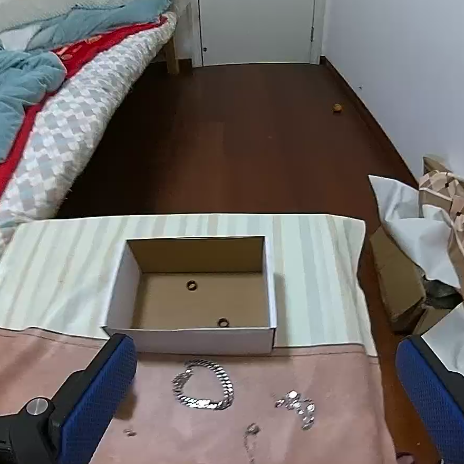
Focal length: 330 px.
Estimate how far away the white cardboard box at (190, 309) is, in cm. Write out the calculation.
True size ≈ 13.6 cm
Edge pixels: (190, 237), (190, 354)
Size in the image = 354 - 237 = 117 px
Distance from the camera = focal length · true size / size in the image = 330 · 13.6 / 117 = 38.4 cm
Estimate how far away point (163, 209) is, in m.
1.137
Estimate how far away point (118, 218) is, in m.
0.494
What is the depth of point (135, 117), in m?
1.584
